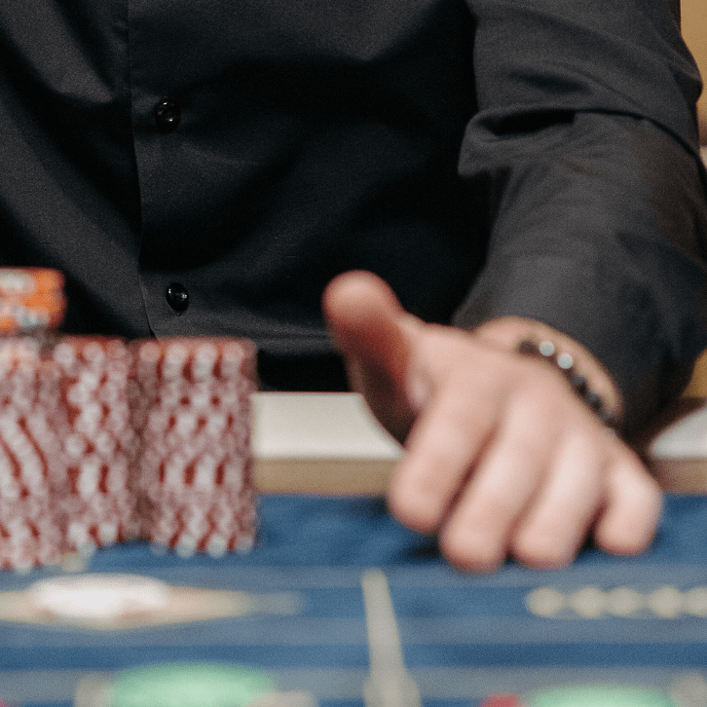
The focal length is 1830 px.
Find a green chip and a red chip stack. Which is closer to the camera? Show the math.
Green chip: pixel (184, 697), depth ≈ 44.0 cm
Red chip stack: pixel (60, 430), depth ≈ 54.5 cm
Depths: 44.0 < 54.5
Answer: green chip
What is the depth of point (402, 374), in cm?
55.9
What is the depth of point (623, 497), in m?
0.533
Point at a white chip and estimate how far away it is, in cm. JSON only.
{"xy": [99, 595], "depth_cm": 50.7}
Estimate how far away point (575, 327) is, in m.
0.626
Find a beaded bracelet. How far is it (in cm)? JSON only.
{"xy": [570, 377], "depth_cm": 59.3}
